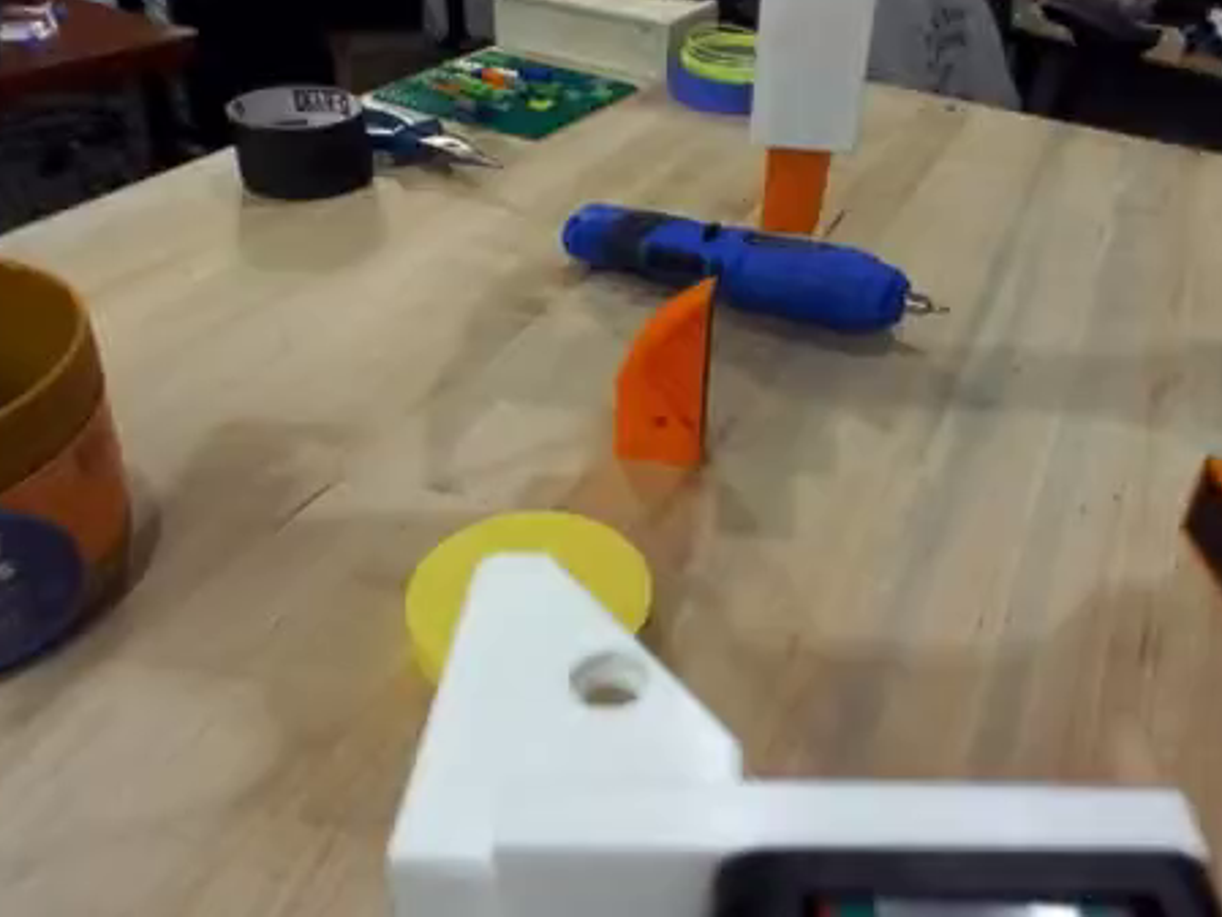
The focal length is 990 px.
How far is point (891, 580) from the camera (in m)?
0.408
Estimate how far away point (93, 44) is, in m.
1.171
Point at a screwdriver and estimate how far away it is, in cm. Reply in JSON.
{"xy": [812, 281], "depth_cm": 54.4}
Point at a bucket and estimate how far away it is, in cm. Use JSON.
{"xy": [1, 510], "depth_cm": 29.9}
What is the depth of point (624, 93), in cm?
86.9
